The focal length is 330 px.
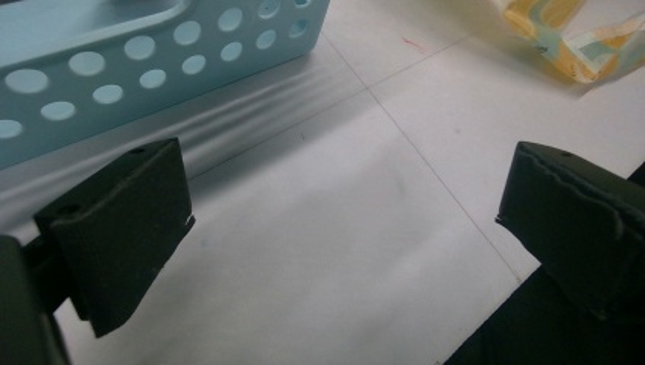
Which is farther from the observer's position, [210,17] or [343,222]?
[343,222]

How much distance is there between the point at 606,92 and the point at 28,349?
0.26m

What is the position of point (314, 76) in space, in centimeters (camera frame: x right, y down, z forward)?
(-0.3, -4.9, 15.4)

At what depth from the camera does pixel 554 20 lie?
179 mm

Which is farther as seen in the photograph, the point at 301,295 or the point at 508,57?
the point at 508,57

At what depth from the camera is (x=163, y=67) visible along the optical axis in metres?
0.11

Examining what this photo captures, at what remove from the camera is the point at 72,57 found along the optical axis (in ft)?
0.29

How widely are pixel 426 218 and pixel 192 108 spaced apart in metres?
0.11

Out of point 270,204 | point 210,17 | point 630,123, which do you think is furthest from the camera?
point 630,123

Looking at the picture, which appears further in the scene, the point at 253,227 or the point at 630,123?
the point at 630,123

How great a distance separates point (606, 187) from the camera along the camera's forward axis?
62 mm

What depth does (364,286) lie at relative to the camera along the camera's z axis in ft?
0.40

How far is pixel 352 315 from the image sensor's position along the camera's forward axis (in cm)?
11.7

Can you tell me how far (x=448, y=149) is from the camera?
0.15 metres

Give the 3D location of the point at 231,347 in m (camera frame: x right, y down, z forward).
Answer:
(-0.029, 0.054, 0.106)

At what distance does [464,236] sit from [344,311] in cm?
6.0

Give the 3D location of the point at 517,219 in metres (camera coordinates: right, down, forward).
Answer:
(0.049, 0.009, 0.082)

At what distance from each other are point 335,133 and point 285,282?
6.6 centimetres

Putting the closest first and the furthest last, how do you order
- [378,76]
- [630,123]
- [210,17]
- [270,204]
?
[210,17]
[270,204]
[378,76]
[630,123]

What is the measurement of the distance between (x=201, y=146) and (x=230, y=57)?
0.120 feet

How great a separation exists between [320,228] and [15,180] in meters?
0.11

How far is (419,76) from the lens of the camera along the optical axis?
167mm

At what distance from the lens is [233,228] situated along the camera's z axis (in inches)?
4.74
